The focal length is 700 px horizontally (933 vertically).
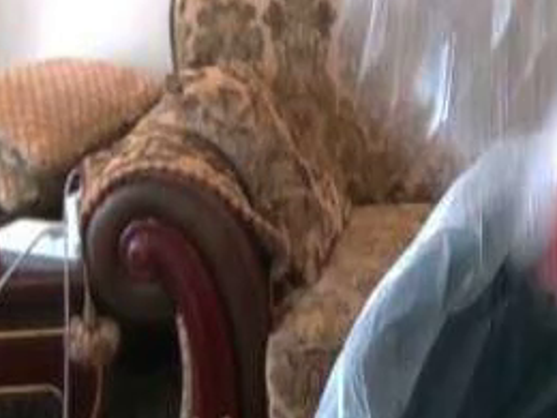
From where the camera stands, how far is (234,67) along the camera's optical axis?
5.134 ft

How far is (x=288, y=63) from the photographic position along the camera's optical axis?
5.936 ft

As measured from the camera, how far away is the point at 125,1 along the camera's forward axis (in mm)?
2119

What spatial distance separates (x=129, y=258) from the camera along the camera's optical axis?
49.31 inches

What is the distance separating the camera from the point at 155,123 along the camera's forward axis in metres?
1.445

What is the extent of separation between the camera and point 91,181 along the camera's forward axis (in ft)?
4.390

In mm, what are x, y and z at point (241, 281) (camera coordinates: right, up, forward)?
(-71, -103, 1294)

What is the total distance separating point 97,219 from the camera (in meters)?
1.256

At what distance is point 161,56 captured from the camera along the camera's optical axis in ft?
6.990

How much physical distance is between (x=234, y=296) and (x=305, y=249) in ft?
0.606

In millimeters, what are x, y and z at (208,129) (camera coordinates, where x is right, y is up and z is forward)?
(-140, 117, 1406)

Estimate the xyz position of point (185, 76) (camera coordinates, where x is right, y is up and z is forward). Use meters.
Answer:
(-0.191, 0.201, 1.439)

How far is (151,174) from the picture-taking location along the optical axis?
1.258 meters
